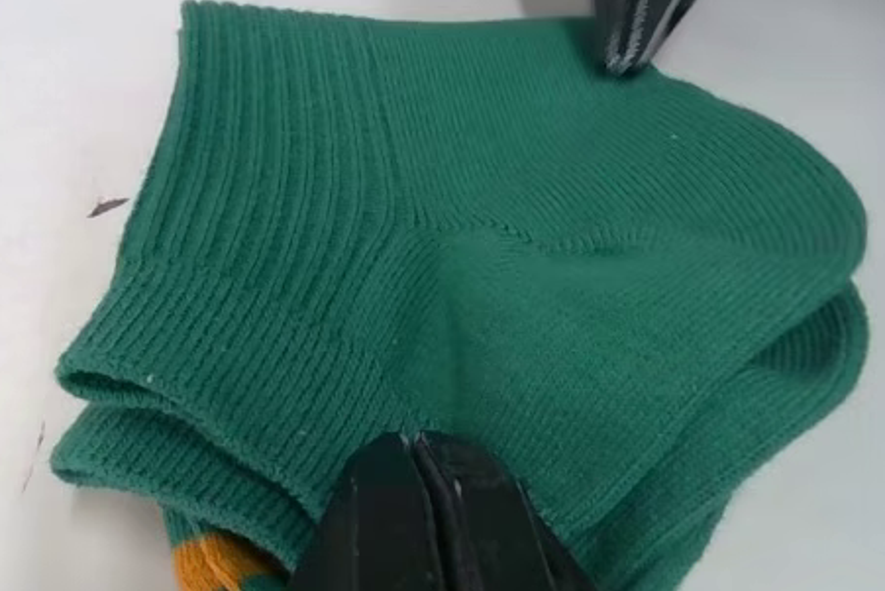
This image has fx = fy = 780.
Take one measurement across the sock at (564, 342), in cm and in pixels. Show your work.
True size: about 9.8 cm
Endpoints: (89, 321), (863, 356)
Apparent size = sqrt((863 - 89)^2 + (356 - 321)^2) = 775 px
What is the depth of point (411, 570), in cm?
6.6
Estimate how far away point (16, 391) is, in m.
0.13
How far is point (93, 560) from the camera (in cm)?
11.3
